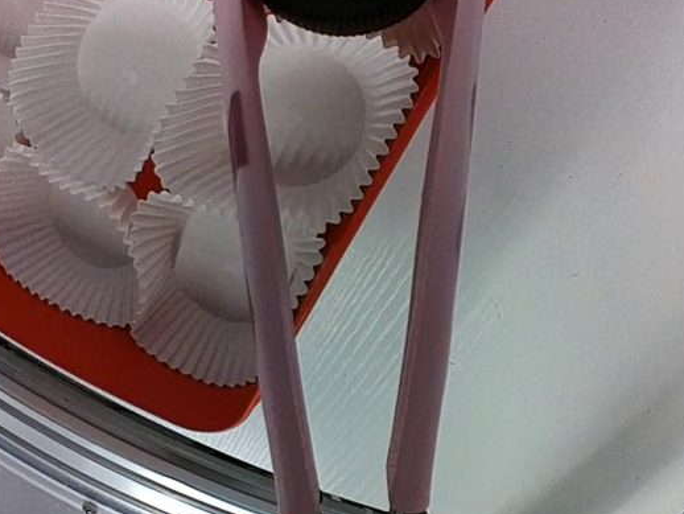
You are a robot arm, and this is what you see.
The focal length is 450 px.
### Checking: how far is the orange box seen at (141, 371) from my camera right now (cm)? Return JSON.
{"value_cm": 12.8}

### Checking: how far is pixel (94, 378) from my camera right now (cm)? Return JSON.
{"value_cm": 12.1}

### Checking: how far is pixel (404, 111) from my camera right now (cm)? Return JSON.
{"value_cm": 11.4}

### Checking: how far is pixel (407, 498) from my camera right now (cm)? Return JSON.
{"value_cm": 7.4}

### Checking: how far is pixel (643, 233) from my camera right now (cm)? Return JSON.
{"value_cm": 15.8}

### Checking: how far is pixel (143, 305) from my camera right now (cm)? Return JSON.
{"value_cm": 13.2}

